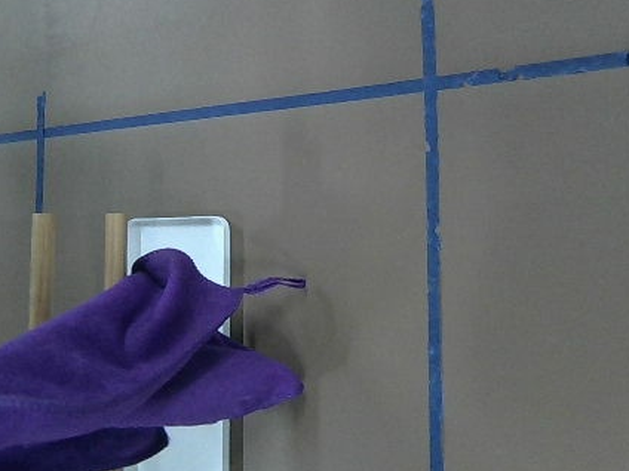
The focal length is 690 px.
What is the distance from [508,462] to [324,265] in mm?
183

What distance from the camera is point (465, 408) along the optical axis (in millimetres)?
469

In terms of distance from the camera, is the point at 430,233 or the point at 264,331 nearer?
the point at 430,233

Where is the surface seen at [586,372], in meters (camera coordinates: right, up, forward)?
(0.168, -0.084, 0.433)

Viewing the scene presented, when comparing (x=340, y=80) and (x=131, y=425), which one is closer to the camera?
(x=131, y=425)

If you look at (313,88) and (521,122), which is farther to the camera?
(313,88)

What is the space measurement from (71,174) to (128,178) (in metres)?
0.07

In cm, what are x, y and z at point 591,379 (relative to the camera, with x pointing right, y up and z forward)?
(17.0, -8.9, 43.1)

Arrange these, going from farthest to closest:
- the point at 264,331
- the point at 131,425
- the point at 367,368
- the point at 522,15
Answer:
the point at 264,331 → the point at 367,368 → the point at 522,15 → the point at 131,425

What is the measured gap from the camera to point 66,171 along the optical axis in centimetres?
65.5

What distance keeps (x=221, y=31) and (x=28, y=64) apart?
0.791 ft

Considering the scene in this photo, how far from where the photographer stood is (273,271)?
54.3 cm

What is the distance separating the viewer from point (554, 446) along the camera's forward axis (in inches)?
17.40

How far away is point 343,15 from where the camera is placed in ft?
1.69

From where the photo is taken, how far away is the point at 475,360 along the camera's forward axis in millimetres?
466

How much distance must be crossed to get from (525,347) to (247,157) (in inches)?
10.11

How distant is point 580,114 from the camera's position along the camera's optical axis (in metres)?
0.43

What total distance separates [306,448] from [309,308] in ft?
0.34

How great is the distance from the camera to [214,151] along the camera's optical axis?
22.48 inches

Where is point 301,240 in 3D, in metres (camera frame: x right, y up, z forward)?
(-0.010, -0.004, 0.530)

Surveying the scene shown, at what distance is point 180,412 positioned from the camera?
44.5cm

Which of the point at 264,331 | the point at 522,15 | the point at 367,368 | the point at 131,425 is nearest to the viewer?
the point at 131,425

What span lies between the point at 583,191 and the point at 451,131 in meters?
0.10
